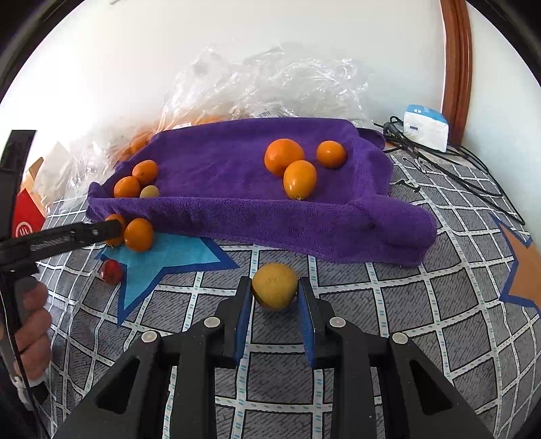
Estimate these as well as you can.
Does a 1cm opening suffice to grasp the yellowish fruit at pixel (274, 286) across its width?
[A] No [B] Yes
A

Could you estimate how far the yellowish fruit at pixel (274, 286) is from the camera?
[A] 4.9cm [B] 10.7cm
B

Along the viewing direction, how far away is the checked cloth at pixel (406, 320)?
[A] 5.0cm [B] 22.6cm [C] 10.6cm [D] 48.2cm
C

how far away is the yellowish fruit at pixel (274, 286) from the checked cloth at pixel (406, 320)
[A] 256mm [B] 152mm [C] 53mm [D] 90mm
D

